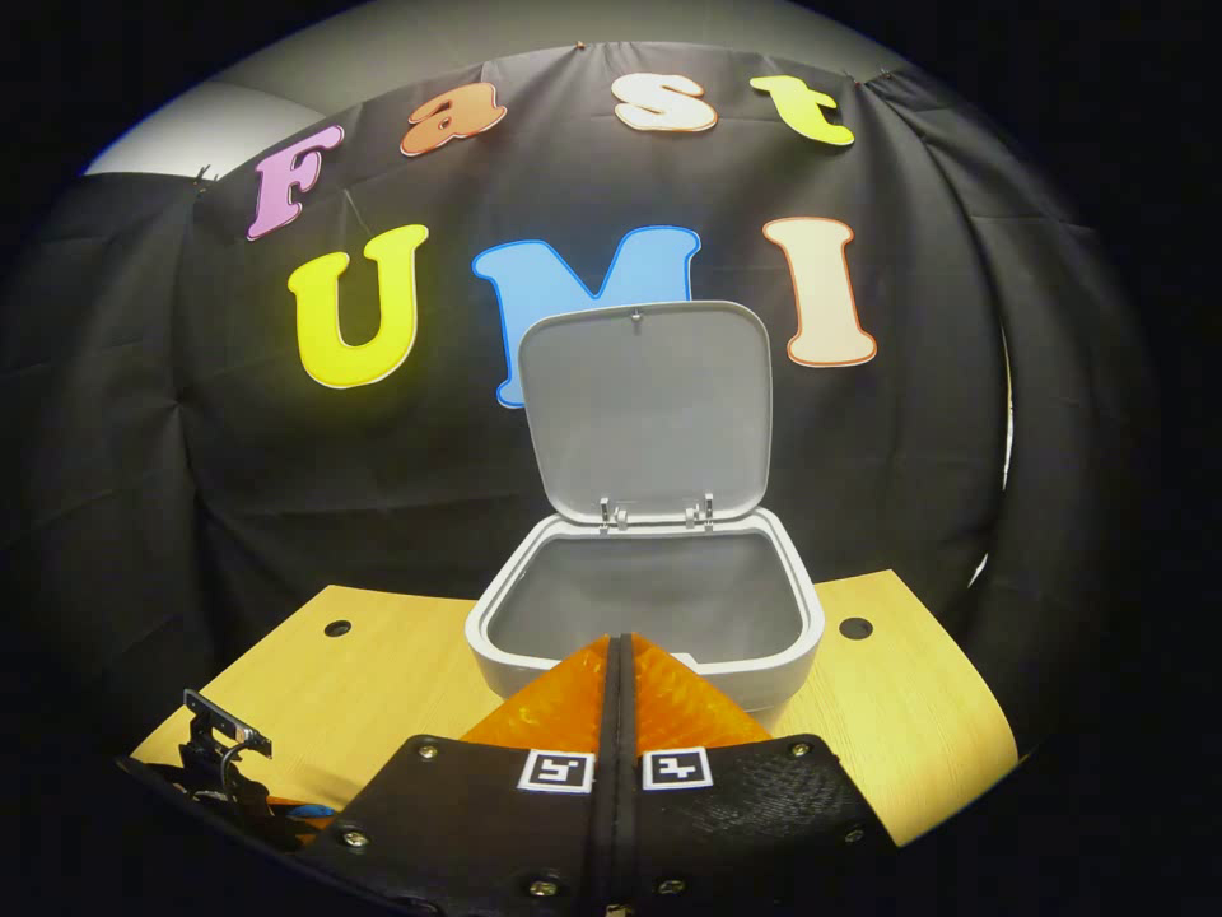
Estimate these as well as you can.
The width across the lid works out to 20cm.
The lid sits 31cm from the camera.
